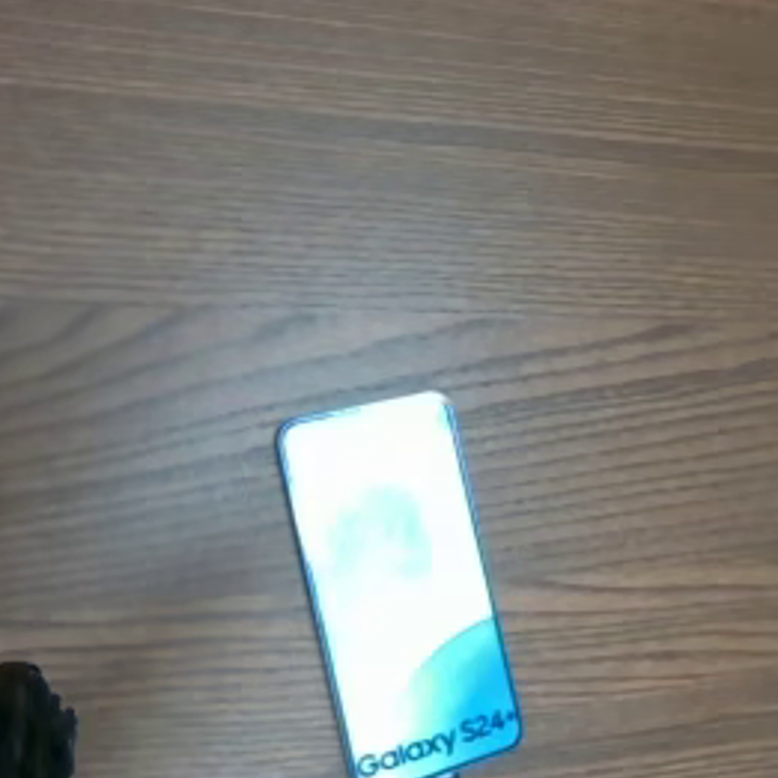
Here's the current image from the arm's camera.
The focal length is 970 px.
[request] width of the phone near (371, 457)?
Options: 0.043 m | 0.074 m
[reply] 0.074 m
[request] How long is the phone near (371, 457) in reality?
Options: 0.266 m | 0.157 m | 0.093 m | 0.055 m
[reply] 0.157 m
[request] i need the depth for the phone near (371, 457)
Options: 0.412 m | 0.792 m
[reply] 0.412 m
